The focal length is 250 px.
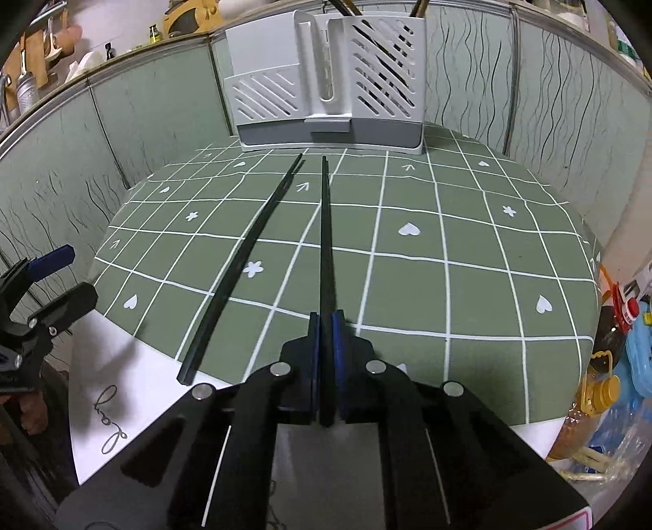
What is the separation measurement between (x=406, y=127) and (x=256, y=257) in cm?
21.1

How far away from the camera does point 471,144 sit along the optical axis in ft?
0.922

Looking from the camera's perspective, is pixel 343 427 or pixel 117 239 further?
pixel 117 239

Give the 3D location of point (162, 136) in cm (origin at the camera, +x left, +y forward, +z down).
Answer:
(50.0, 59.2, -38.6)

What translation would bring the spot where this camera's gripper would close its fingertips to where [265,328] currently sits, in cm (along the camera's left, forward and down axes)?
(3.2, 0.0, 0.0)

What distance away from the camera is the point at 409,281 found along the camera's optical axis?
0.140 m

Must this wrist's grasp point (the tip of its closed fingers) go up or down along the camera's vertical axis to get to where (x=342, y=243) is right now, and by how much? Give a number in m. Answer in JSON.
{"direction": "up", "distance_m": 0.048}

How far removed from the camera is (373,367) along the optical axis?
79 mm

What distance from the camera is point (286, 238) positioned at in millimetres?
175

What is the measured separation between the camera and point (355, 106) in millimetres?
235

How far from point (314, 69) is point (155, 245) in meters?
0.243

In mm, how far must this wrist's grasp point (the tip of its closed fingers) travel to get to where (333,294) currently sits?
21

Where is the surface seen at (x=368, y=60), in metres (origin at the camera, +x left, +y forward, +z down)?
(-0.046, 0.191, -0.203)

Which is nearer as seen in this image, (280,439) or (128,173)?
(280,439)

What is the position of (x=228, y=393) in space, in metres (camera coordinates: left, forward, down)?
(0.031, 0.071, 0.044)

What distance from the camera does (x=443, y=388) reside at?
0.065 meters

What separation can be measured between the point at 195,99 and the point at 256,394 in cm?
91.2

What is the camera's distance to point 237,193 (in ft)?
0.754

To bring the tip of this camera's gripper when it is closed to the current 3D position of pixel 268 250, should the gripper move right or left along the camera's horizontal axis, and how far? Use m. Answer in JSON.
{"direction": "left", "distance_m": 0.039}

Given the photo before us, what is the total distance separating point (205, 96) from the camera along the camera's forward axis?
661 mm

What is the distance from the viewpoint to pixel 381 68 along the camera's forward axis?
7.64 inches

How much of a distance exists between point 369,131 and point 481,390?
26.6 cm

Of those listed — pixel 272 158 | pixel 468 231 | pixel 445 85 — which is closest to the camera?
pixel 468 231

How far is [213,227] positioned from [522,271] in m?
0.241

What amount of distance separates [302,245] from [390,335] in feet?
0.274

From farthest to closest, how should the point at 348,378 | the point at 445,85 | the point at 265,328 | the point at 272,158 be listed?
the point at 445,85 > the point at 272,158 > the point at 265,328 > the point at 348,378

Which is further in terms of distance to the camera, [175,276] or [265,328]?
[175,276]
